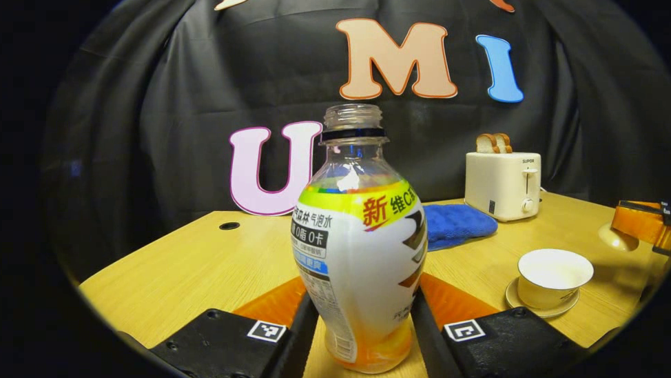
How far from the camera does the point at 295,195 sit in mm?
664

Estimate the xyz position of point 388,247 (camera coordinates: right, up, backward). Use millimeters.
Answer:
(20, -26, -81)

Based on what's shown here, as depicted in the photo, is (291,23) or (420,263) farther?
(291,23)

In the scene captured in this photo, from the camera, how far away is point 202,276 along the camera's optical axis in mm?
288

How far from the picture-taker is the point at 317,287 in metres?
0.092

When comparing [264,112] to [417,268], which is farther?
[264,112]

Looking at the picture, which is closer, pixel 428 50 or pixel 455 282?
pixel 455 282

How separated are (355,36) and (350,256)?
2.423 ft

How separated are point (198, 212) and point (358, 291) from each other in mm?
813

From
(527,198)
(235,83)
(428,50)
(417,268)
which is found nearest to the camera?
(417,268)

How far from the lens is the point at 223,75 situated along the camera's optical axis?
0.643 m

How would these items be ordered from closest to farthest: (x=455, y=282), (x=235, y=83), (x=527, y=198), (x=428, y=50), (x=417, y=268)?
1. (x=417, y=268)
2. (x=455, y=282)
3. (x=527, y=198)
4. (x=428, y=50)
5. (x=235, y=83)

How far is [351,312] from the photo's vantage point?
9.1cm

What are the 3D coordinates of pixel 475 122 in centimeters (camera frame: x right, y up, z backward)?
(47.1, 25.5, -60.9)

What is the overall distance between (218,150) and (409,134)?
66.3 cm

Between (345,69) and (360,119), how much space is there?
25.16 inches

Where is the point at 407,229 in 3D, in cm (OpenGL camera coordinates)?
(2.9, -1.9, -8.5)

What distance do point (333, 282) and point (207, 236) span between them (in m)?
0.512

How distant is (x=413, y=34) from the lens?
1.734 feet

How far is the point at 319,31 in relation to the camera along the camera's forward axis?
564mm

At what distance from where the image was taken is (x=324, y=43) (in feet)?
1.896

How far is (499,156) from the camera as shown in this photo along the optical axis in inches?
16.34

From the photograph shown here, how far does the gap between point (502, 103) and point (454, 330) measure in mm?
856
